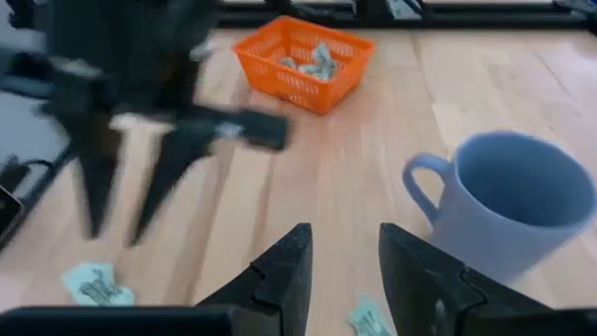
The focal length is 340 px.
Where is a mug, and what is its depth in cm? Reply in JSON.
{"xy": [519, 202], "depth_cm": 26.2}
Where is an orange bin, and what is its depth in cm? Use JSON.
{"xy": [289, 37], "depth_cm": 49.0}
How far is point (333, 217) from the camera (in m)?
0.32
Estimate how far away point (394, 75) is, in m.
0.48
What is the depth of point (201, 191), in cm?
34.3
